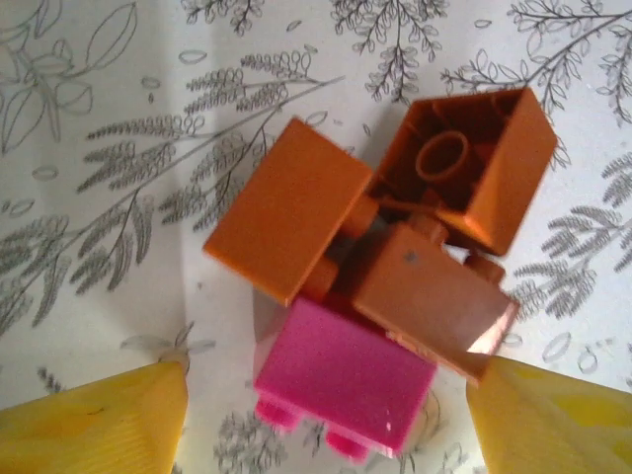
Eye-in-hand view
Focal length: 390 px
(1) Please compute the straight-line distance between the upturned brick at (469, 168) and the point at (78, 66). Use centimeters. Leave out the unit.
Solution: 10.0
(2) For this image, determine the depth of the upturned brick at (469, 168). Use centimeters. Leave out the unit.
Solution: 8.3
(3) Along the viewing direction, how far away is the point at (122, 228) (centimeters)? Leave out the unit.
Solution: 9.7
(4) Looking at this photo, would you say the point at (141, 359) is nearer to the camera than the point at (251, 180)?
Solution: Nope.
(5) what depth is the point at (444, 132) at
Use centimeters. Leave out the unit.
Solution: 9.1
